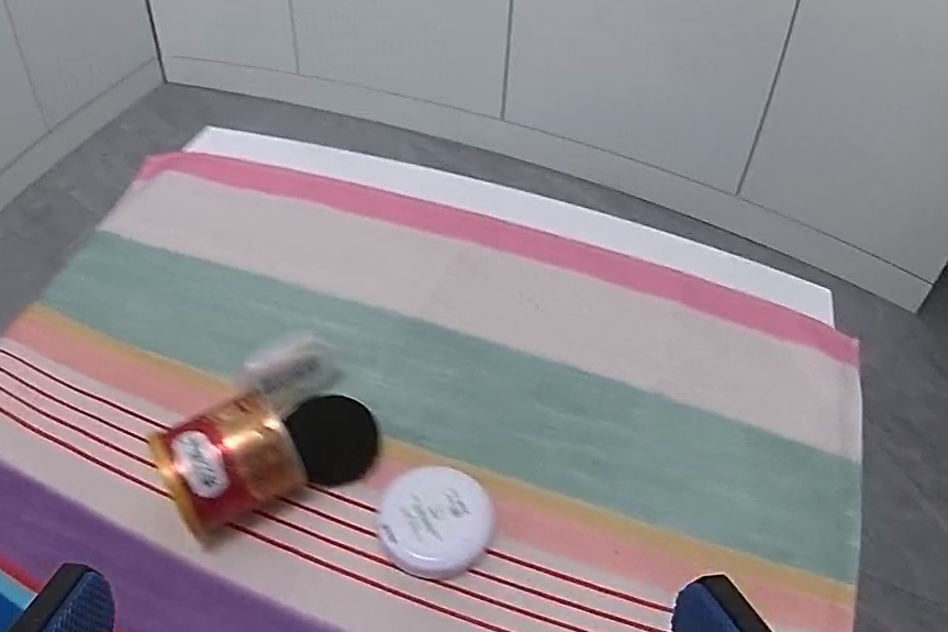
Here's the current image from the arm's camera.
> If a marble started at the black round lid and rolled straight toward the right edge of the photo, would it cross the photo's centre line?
yes
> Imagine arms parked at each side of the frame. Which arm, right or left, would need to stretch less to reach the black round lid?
left
